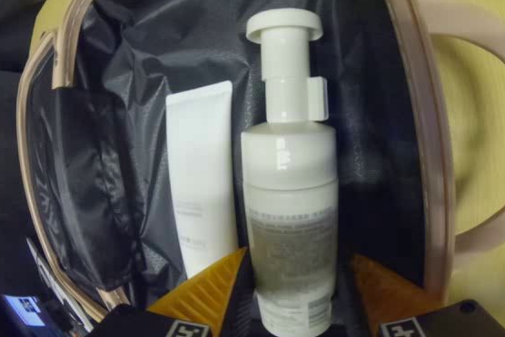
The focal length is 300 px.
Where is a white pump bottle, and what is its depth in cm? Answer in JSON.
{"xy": [289, 144], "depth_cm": 10.0}
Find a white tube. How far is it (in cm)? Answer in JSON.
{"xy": [200, 106], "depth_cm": 19.7}
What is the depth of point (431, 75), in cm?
9.2
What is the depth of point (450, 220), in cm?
9.6
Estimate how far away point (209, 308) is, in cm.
8.2
